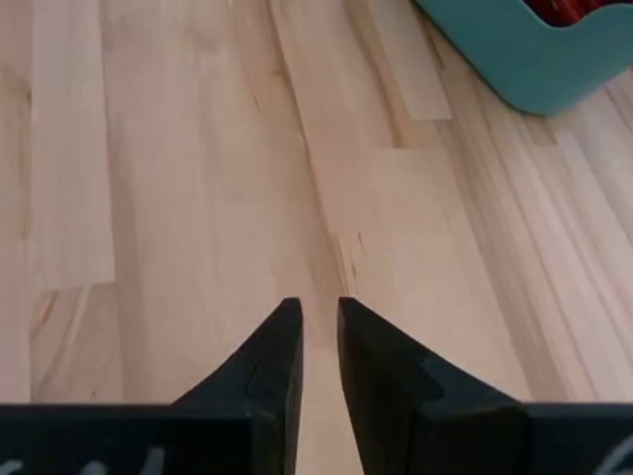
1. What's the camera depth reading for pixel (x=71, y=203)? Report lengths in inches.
9.9
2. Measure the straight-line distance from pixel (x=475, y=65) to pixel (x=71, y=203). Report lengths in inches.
13.6
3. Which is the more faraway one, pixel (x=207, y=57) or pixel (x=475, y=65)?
pixel (x=475, y=65)
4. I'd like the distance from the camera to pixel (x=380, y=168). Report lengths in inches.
12.8
